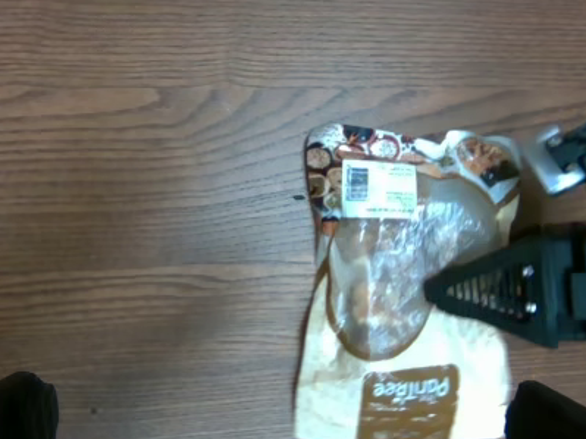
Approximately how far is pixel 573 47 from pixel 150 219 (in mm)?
353

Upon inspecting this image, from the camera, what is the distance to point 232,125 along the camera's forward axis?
1.103 feet

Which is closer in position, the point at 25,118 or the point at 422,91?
the point at 25,118

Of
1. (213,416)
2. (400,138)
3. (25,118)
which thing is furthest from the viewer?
(400,138)

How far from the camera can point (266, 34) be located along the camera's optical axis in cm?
34.1

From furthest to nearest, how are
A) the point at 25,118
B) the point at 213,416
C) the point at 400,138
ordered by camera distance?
the point at 400,138 → the point at 213,416 → the point at 25,118

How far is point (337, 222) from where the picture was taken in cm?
34.7

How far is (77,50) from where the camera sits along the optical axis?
318mm

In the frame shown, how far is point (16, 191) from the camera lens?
310 millimetres

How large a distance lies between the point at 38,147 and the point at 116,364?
0.511 ft

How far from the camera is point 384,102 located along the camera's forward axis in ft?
1.170

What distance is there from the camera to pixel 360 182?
0.343 metres

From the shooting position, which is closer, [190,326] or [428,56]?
[190,326]

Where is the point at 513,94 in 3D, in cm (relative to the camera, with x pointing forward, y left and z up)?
(37.6, -17.0, 9.7)

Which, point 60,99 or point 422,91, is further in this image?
point 422,91

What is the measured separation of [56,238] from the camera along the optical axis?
0.314 m

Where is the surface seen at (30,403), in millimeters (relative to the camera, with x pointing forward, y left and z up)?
(88, 50, -35)

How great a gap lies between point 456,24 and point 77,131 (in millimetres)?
287

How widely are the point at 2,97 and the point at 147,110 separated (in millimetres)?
94

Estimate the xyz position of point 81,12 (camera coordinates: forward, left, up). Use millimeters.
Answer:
(318, 142, 139)

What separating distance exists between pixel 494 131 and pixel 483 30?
0.255ft

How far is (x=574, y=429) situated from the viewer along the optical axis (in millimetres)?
76

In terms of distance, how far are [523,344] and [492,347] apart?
0.094 ft
